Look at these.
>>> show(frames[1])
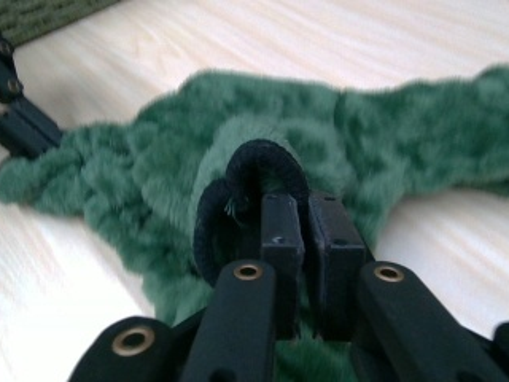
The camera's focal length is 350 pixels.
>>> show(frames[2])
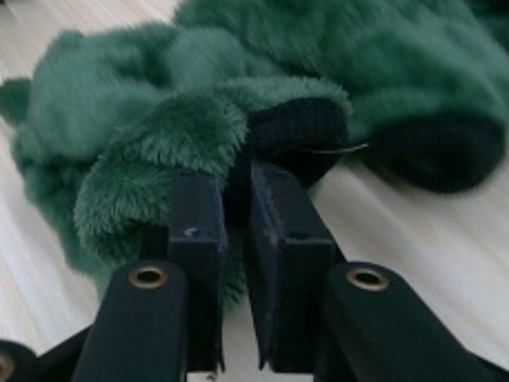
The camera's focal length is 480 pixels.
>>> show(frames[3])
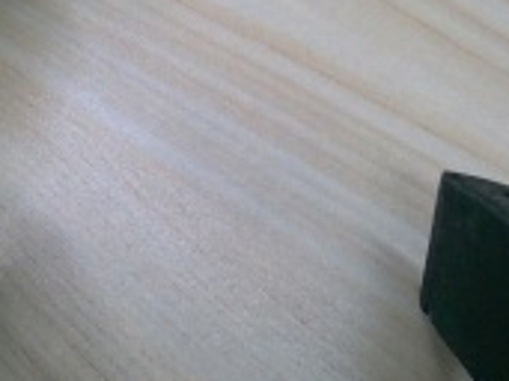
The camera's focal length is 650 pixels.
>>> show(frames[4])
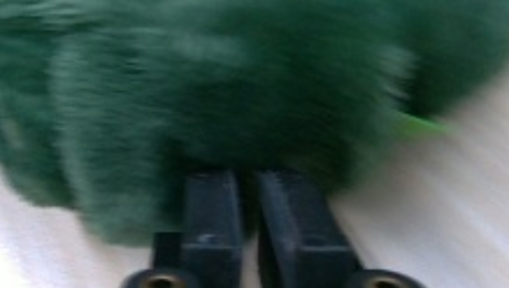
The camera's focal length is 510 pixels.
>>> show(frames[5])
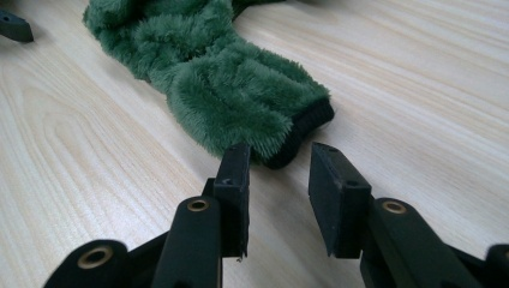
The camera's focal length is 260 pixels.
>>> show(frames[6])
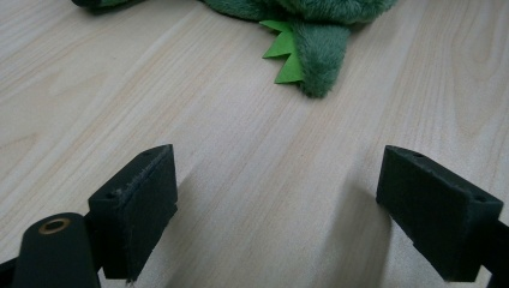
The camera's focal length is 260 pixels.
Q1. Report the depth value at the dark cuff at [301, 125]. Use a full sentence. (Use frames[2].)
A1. The image puts the dark cuff at [301, 125] at a depth of 10.7 centimetres.

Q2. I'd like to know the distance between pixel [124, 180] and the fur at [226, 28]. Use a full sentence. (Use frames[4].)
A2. The vector from pixel [124, 180] to the fur at [226, 28] has a length of 3.3 centimetres.

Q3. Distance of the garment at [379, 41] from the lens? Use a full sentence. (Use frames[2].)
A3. The range from the camera to the garment at [379, 41] is 16.4 centimetres.

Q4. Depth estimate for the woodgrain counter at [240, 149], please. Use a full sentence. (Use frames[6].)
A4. Looking through the camera, the woodgrain counter at [240, 149] is about 11.3 centimetres away.

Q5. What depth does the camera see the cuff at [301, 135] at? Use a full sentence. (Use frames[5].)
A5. The camera is separated from the cuff at [301, 135] by 10.6 centimetres.

